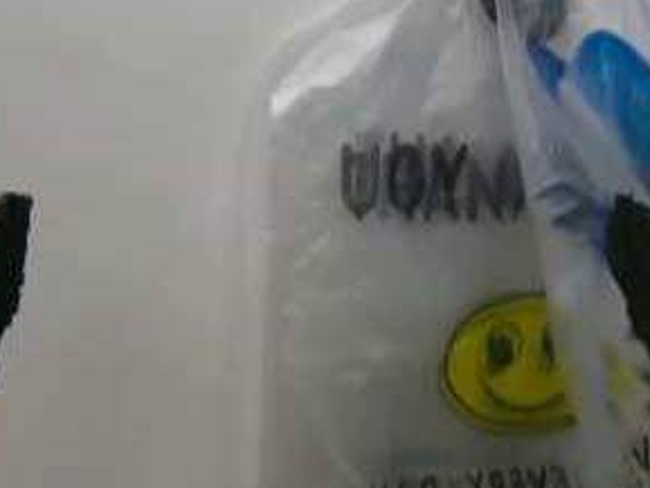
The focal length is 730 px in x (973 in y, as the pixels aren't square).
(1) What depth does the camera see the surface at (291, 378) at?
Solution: approx. 42 cm
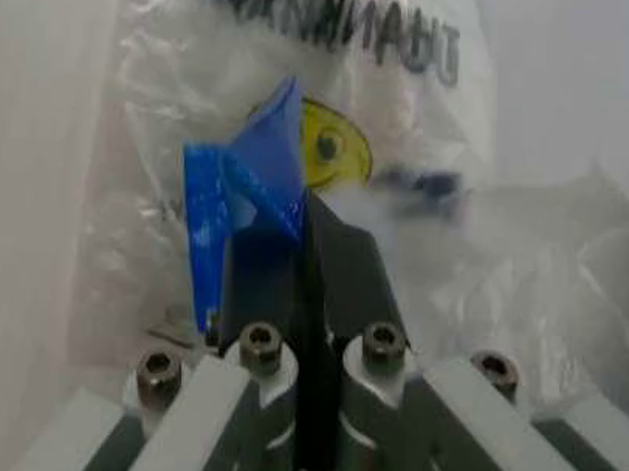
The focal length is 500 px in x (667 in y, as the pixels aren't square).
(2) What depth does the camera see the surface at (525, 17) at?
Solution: approx. 54 cm
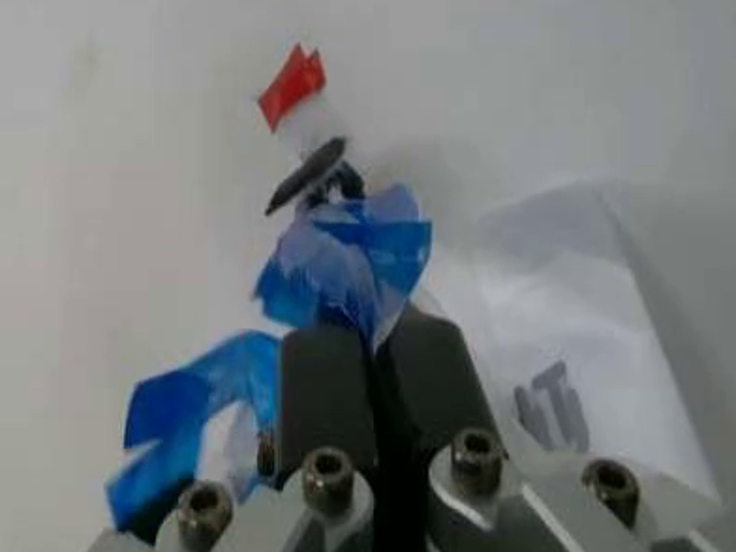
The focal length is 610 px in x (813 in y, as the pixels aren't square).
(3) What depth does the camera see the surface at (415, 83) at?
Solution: approx. 42 cm
